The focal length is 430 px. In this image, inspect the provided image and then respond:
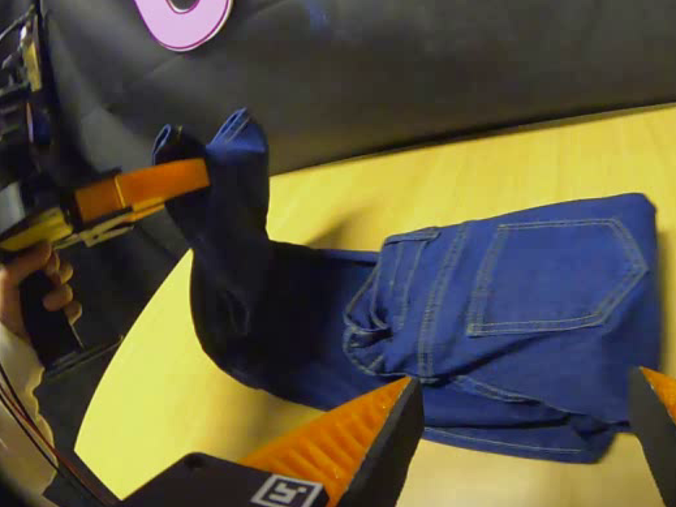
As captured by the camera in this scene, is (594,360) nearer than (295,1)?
Yes

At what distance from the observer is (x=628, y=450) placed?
0.679 ft

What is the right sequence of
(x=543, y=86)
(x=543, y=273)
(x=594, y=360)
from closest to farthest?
(x=594, y=360), (x=543, y=273), (x=543, y=86)

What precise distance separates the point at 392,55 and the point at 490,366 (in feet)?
1.748

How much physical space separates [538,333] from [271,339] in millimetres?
298

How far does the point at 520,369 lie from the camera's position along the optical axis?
26.4 cm

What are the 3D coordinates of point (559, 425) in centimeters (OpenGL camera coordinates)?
(14.6, -15.0, -25.3)

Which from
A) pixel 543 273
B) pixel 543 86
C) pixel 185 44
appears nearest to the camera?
pixel 543 273

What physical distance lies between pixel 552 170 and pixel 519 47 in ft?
0.712

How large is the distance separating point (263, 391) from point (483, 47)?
0.587 meters

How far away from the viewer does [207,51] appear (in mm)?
694

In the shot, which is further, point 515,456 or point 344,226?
point 344,226

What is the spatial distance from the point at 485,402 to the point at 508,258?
133 millimetres

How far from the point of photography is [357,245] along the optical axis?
570mm

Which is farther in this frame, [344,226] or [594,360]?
[344,226]

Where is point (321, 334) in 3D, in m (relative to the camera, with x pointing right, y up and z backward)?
(-0.023, -0.096, -0.443)

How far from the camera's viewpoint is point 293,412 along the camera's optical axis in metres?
0.402

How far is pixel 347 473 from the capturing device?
9.9cm

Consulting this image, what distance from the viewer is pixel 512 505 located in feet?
0.758

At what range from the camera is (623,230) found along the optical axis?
261 millimetres

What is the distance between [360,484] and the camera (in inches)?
3.68

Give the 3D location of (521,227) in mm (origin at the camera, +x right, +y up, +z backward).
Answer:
(156, 24, -329)

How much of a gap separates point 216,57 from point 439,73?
432 mm
